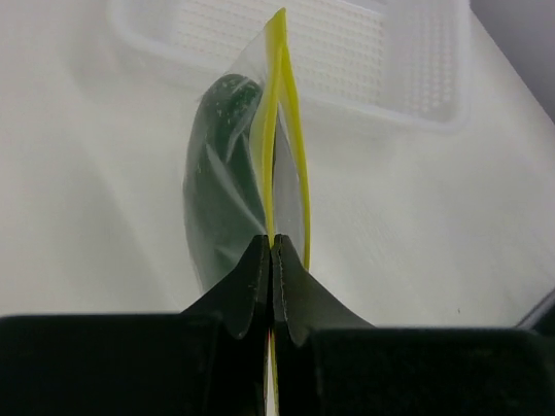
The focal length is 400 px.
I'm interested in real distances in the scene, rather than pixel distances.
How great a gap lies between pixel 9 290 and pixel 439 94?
45.1 centimetres

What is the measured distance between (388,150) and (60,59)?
37.6 centimetres

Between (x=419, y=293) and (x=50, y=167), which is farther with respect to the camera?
(x=419, y=293)

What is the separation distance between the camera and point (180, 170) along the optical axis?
0.405m

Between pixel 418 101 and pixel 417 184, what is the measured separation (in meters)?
0.099

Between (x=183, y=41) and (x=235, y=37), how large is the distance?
0.061 meters

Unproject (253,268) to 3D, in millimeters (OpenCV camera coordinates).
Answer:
(-6, 16, 108)

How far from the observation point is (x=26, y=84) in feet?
1.259

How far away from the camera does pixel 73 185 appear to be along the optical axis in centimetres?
37.2

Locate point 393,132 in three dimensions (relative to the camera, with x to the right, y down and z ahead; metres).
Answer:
(0.141, -0.092, 0.489)

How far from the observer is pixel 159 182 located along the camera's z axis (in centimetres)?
39.6

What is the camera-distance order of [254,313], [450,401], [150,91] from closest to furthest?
[450,401]
[254,313]
[150,91]

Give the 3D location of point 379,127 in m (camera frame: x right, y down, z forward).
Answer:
(0.113, -0.090, 0.447)

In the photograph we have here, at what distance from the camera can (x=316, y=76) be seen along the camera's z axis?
1.573 ft

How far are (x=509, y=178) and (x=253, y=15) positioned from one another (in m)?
0.388

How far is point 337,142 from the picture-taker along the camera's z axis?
18.36 inches

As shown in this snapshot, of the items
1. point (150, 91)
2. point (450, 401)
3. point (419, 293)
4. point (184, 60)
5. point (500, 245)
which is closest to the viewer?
point (450, 401)

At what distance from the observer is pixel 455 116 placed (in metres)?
0.391

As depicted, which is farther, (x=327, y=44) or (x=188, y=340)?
(x=327, y=44)

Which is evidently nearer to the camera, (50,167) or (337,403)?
(337,403)

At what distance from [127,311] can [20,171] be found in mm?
163

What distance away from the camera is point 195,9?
1.497 ft

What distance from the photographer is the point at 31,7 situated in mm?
406
